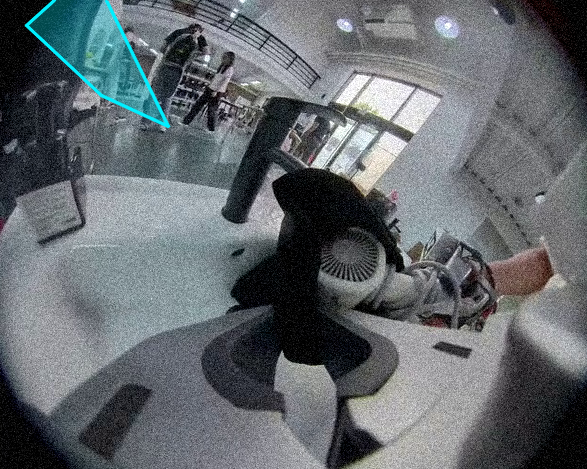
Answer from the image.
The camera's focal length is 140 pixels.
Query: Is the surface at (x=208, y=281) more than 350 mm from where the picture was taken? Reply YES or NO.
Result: NO
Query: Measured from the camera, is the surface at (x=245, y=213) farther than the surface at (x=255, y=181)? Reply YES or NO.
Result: YES
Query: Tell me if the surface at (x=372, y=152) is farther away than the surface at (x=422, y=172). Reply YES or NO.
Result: YES
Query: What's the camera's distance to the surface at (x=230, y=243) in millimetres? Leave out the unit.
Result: 184
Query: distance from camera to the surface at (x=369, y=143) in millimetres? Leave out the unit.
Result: 3287
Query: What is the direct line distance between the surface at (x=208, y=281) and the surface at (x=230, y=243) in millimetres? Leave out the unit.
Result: 71
